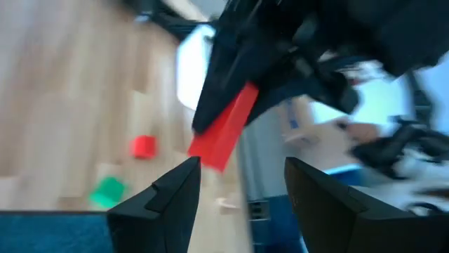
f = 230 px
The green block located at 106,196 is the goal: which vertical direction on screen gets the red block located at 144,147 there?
Down
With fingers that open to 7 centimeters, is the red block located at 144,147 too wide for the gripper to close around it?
Nope
